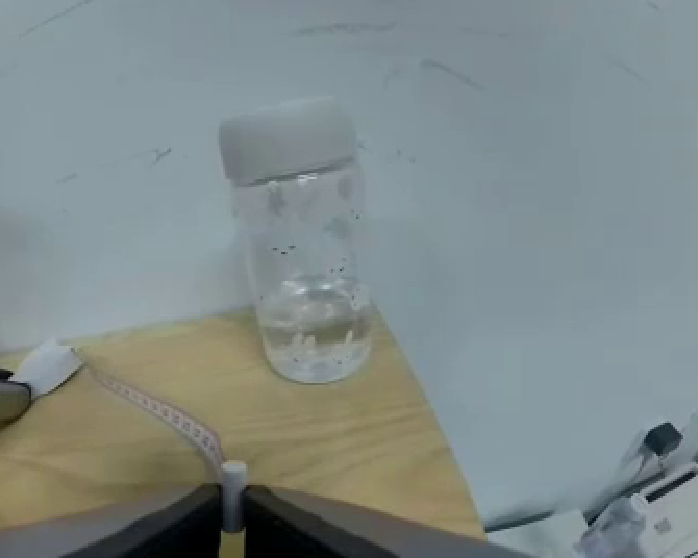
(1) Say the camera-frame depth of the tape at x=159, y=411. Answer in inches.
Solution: 6.2 in
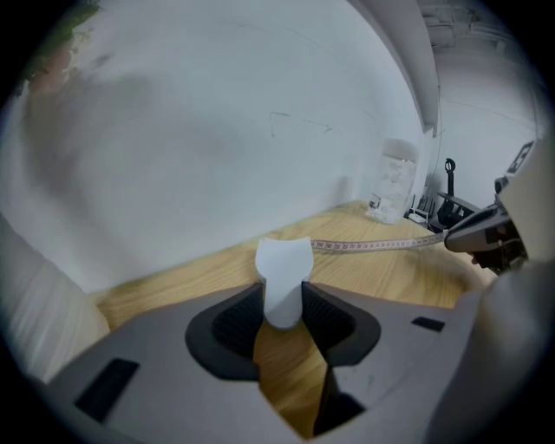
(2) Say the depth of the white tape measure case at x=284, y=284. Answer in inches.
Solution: 4.0 in
